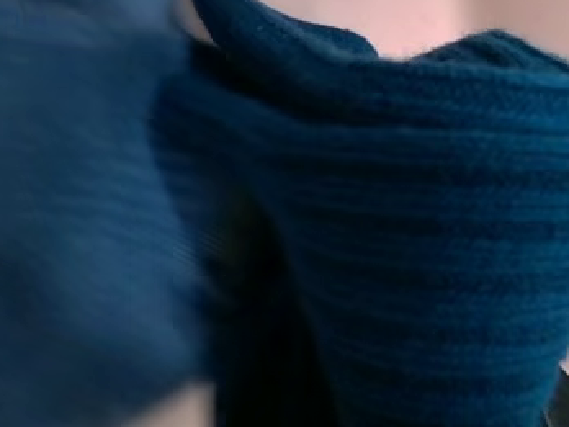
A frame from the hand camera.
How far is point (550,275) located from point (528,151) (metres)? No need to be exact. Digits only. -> 0.01
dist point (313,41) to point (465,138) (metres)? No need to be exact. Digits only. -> 0.02
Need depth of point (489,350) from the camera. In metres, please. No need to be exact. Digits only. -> 0.05
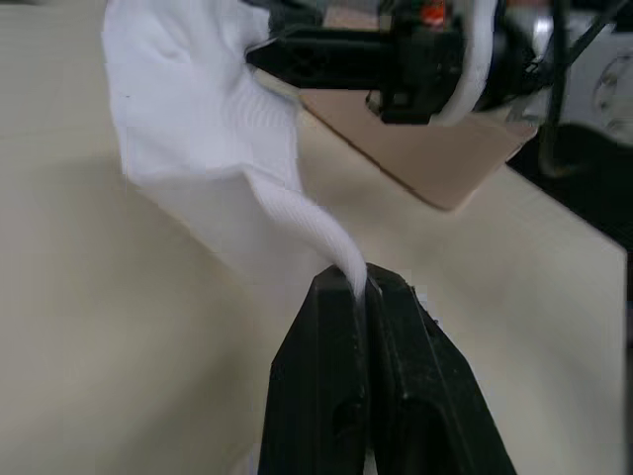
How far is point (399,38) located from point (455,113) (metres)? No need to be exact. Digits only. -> 0.04
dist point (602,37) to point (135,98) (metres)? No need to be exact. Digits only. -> 0.20
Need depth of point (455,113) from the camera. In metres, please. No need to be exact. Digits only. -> 0.19
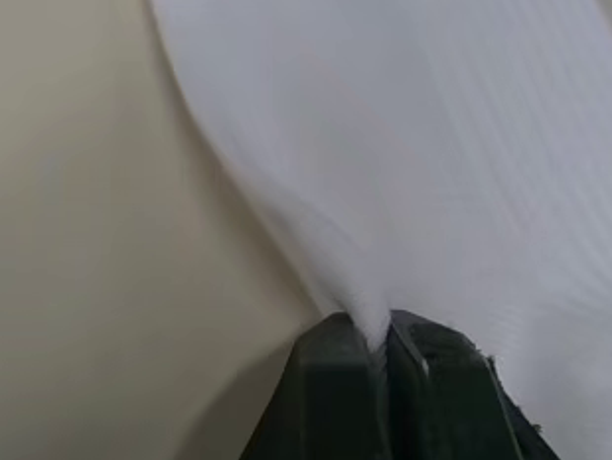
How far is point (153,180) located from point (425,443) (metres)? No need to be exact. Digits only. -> 0.05
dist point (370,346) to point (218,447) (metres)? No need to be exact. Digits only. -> 0.02
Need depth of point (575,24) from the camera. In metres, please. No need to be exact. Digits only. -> 0.12
